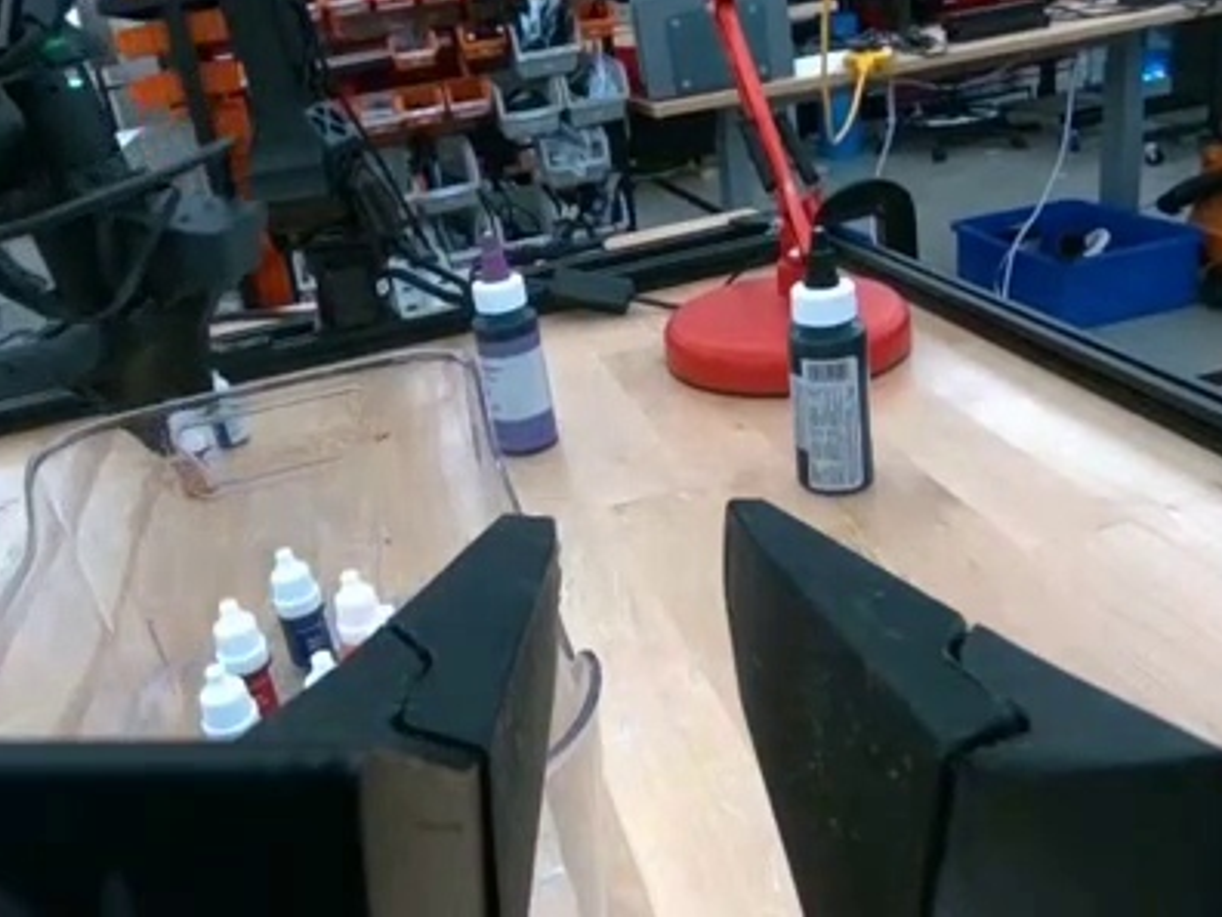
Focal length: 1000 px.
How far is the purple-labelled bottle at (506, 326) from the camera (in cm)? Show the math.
Actual span ≈ 11.9 cm
Edges: (490, 236), (528, 451)
Apparent span = √((528 − 490)² + (451 − 236)²) = 218 px
Depth = focal length × actual span / apparent span = 1000 × 11.9 / 218 = 54.6 cm
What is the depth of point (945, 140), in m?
3.401
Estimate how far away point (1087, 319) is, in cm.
211.8
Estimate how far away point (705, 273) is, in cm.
79.6
